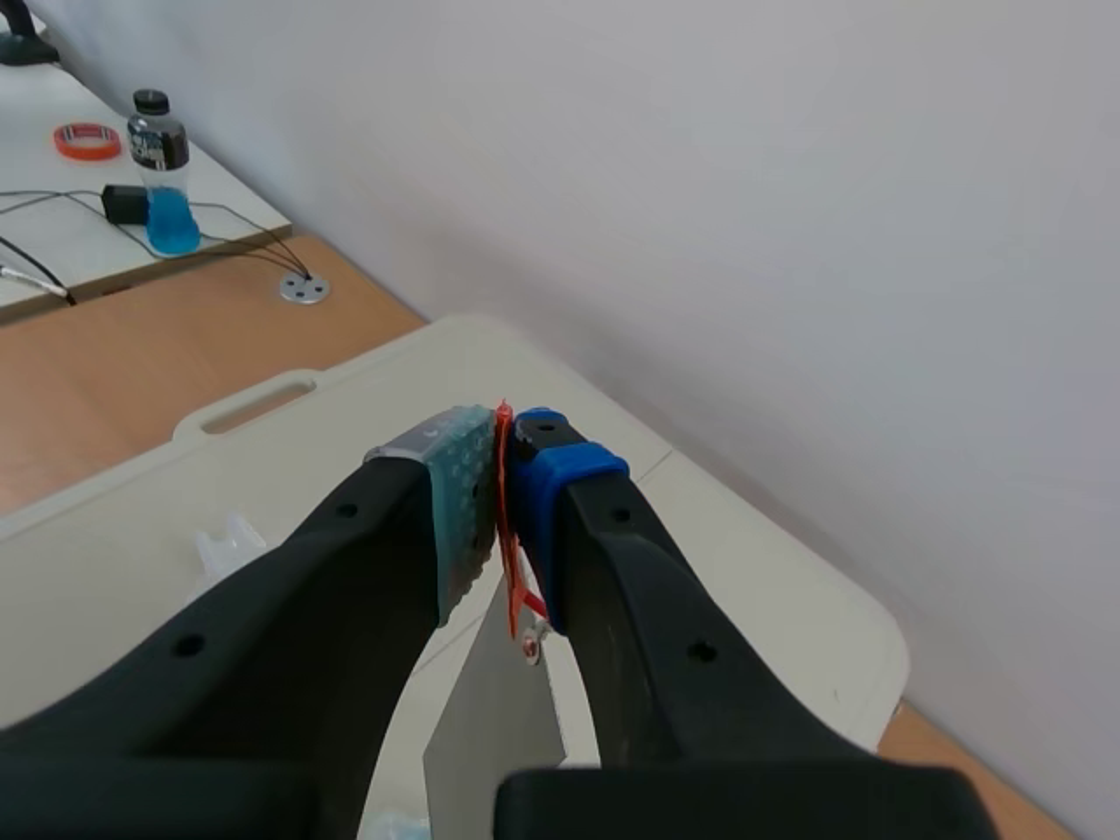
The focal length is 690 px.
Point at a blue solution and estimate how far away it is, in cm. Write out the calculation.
Location: (172, 228)
Edge pixels: (174, 189), (174, 254)
Apparent size = 254 − 189 = 65 px
Actual size ≈ 9.1 cm
Distance from the camera = focal length × actual size / apparent size = 690 × 9.1 / 65 = 96.6 cm
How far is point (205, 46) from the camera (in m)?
1.07
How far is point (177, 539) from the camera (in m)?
0.48
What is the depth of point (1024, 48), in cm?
47.5
